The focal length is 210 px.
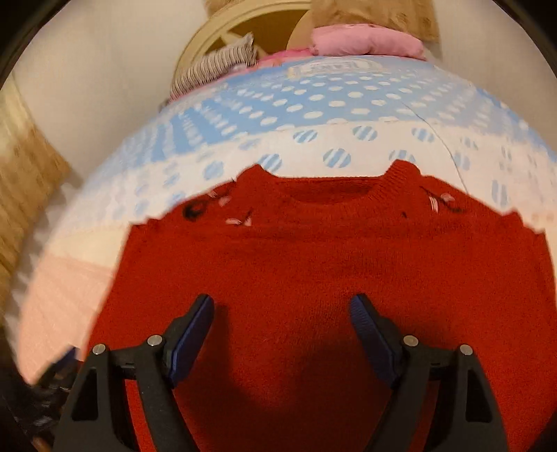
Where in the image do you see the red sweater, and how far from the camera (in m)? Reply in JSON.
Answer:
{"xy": [313, 264], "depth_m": 0.141}

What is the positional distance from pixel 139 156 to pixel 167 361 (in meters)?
0.574

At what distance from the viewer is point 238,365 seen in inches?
4.43

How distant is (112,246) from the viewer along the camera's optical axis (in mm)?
238

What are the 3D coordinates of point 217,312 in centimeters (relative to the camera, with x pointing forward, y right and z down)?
(13.8, -4.4, 5.0)

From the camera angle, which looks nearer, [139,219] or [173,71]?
[139,219]

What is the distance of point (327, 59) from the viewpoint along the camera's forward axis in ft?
2.010

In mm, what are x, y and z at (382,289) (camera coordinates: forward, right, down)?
(118, 62, 30)

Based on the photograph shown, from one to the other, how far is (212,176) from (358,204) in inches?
6.86

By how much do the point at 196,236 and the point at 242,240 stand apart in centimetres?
5.0

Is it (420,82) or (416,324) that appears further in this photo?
(420,82)

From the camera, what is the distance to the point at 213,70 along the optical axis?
0.954 m

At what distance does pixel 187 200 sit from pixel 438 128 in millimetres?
329

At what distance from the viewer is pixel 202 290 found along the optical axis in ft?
0.498

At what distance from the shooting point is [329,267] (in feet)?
0.448

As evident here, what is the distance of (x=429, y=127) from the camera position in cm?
20.3

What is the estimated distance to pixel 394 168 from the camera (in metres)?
0.160

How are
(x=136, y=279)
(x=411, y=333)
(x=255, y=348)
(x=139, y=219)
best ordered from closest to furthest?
(x=411, y=333) < (x=255, y=348) < (x=136, y=279) < (x=139, y=219)
